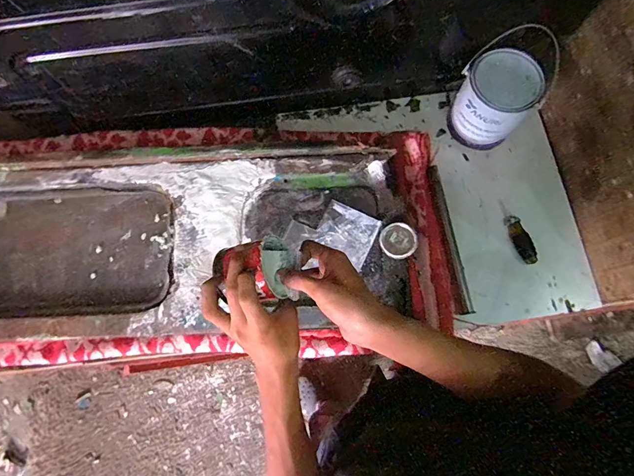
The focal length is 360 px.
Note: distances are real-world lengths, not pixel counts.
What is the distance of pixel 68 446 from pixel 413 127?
159.6 centimetres

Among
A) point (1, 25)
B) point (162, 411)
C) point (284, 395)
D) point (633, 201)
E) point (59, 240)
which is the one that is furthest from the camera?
point (162, 411)

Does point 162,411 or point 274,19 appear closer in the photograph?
point 274,19

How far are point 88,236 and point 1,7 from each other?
15.70 inches

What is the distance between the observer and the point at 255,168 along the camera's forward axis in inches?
29.58

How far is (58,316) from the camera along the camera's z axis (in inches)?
27.32

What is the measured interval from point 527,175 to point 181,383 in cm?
132.0

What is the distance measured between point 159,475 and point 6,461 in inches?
25.53

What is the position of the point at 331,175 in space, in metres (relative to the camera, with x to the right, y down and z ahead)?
(0.030, -0.131, 0.752)

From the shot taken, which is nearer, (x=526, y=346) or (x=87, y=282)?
(x=87, y=282)

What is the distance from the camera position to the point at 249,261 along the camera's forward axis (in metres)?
0.375

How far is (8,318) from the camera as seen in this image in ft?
2.280

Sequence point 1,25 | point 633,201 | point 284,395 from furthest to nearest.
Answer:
point 633,201 → point 1,25 → point 284,395

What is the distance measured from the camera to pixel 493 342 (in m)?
1.317

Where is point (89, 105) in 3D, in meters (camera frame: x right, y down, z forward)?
(-0.470, -0.275, 0.749)

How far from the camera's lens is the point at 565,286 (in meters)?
0.760

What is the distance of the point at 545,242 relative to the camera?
30.96 inches

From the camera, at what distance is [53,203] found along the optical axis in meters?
0.756

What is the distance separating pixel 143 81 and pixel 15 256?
1.435ft

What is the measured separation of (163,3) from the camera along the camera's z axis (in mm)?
612

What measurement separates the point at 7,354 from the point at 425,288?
877 mm

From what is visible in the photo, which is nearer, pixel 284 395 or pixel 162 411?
pixel 284 395

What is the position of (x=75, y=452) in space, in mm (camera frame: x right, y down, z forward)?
(-877, 780, 1289)
